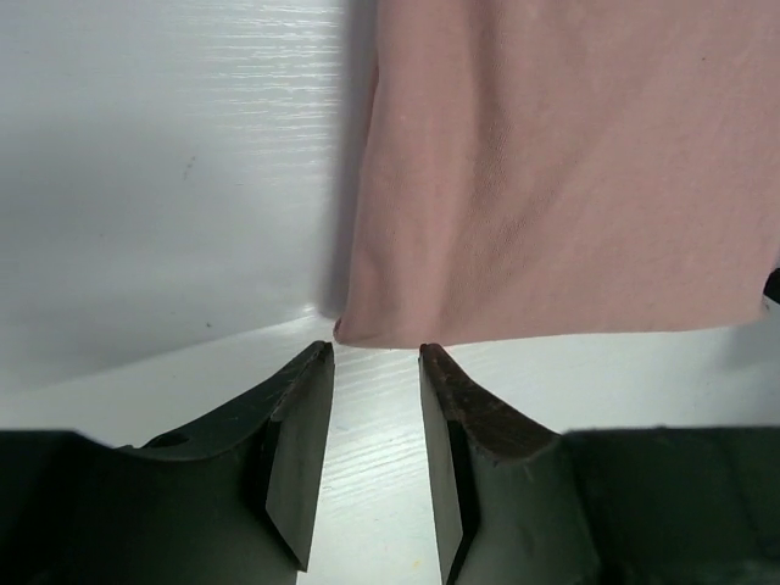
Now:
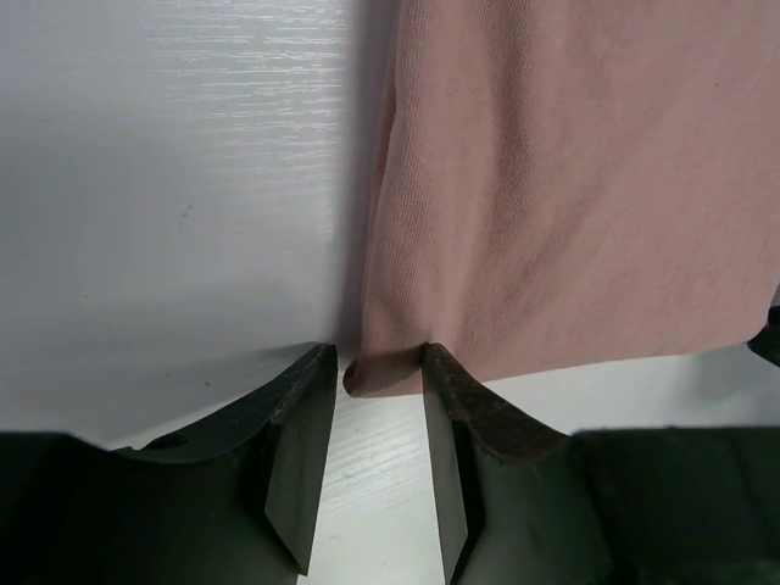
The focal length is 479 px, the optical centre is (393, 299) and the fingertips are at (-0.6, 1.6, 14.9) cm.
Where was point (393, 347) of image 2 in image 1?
[379, 302]
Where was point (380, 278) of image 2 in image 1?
[365, 229]
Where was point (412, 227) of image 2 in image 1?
[394, 183]
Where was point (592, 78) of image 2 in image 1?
[569, 46]
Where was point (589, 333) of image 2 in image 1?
[575, 300]
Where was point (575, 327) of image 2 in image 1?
[560, 293]
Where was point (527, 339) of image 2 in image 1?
[514, 303]
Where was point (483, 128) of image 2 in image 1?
[462, 93]
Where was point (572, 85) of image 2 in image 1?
[548, 53]
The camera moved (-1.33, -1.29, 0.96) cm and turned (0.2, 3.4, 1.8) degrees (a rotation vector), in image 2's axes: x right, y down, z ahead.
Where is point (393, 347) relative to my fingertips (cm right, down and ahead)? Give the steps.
Match in image 1: (379, 302)
Lens distortion: small
Corrected for the turn = (379, 302) rotated by (-0.2, -3.4, -1.8) degrees = (351, 305)
Parallax in x = 351 - 393 = -42 px
Pixels from centre = 351 - 393 = -42 px
Depth = (focal length · move right - pixels from centre · move ahead) / parallax = (479 · (-1.33) - (-42) · 0.96) / (-42) = (-637.07 - (-40.32)) / (-42) = -596.75 / (-42) = 14.2 cm
Right of the camera = (x - centre x) · depth / focal length = (393 - 393) · 14.2 / 479 = 0.0 cm
Down from the camera = (y - centre y) · depth / focal length = (347 - 299) · 14.2 / 479 = 1.4 cm
Offset = (right, down, depth) - fingertips = (0.0, 1.4, 14.2) - (-0.6, 1.6, 14.9) = (0.6, -0.2, -0.7) cm
Between the fingers? yes
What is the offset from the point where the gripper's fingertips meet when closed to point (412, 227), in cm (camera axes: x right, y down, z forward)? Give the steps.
Match in image 1: (394, 183)
Lens distortion: small
Corrected for the turn = (394, 183) rotated by (-0.2, -3.4, -1.8) degrees = (362, 185)
Parallax in x = 362 - 412 = -50 px
Pixels from centre = 362 - 393 = -31 px
Depth = (focal length · move right - pixels from centre · move ahead) / parallax = (479 · (-1.33) - (-31) · 0.96) / (-50) = (-637.07 - (-29.76)) / (-50) = -607.31 / (-50) = 12.1 cm
Right of the camera = (x - centre x) · depth / focal length = (412 - 393) · 12.1 / 479 = 0.5 cm
Down from the camera = (y - centre y) · depth / focal length = (227 - 299) · 12.1 / 479 = -1.8 cm
Offset = (right, down, depth) - fingertips = (0.5, -1.8, 12.1) - (-0.6, 1.6, 14.9) = (1.1, -3.4, -2.8) cm
Between the fingers? no
